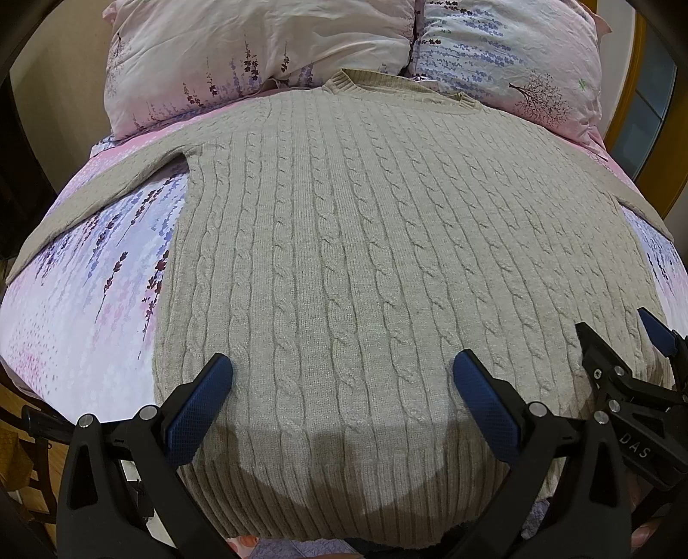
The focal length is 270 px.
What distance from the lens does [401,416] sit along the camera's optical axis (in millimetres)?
96

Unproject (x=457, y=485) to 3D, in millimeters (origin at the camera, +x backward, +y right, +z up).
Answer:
(-78, 48, -88)

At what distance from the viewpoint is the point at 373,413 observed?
9.8cm

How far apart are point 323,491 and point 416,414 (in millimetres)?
51

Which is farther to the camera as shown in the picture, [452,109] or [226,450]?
[452,109]

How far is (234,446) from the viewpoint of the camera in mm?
88

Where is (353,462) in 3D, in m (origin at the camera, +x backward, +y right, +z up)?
(-0.087, 0.004, -0.073)

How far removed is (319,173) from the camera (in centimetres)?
17.9

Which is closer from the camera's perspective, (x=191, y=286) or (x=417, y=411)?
(x=417, y=411)

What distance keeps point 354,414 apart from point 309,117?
272 mm

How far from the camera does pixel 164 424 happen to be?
5.7 cm

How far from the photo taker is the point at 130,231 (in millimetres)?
165

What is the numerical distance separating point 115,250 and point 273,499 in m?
0.207

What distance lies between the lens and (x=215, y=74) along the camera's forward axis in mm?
255

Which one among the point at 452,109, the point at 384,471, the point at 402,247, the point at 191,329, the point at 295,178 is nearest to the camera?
the point at 384,471

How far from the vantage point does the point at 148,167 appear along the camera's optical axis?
190 mm

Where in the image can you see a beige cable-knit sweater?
(344,257)

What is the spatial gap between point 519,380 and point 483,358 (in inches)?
0.91

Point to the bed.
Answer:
(107, 301)
